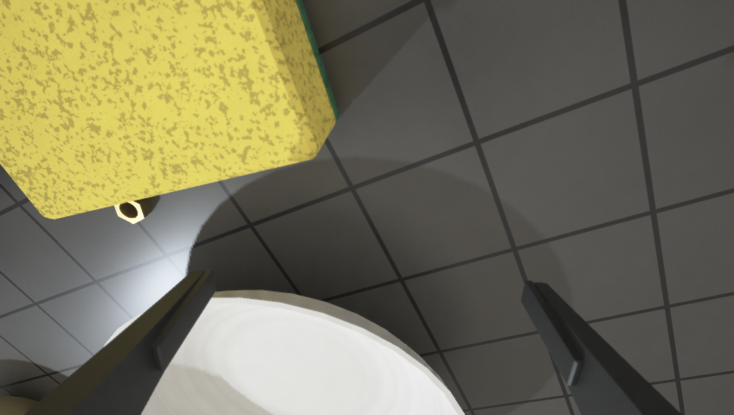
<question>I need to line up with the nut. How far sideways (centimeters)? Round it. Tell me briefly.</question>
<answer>Maybe 11 centimetres to the left.</answer>
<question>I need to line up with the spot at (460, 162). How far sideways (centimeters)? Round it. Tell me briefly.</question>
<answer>Maybe 3 centimetres to the right.</answer>
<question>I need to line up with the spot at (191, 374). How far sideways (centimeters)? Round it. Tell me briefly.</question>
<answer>Maybe 11 centimetres to the left.</answer>
